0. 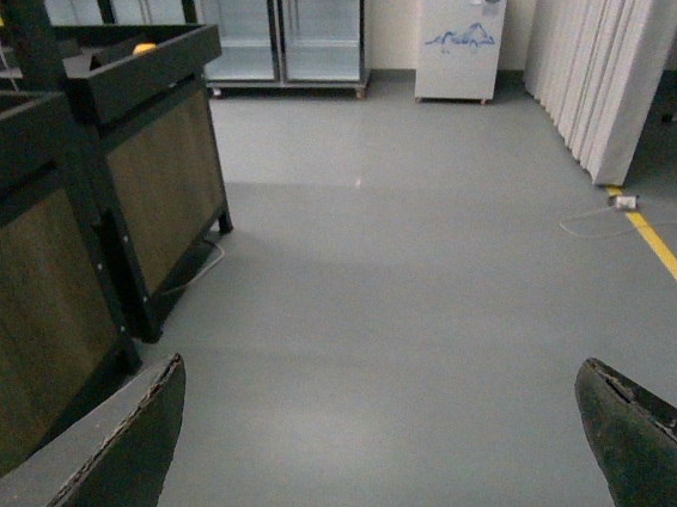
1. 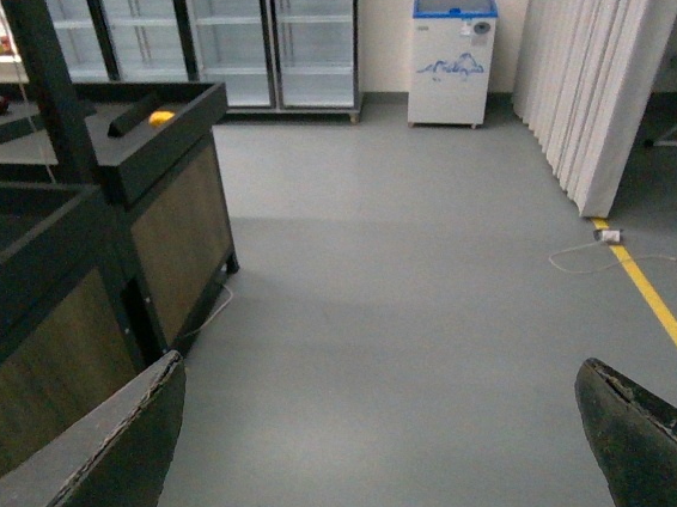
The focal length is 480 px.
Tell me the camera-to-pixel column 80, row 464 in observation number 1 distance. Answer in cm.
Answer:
around 6.6 cm
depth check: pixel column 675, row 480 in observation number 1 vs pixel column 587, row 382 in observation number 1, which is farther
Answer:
pixel column 587, row 382 in observation number 1
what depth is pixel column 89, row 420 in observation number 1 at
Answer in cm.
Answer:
around 7.4 cm
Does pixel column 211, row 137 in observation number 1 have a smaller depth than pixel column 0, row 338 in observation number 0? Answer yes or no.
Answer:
no
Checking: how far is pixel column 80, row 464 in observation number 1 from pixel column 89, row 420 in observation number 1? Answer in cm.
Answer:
around 0.9 cm
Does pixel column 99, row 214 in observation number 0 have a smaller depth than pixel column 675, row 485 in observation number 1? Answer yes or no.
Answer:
no
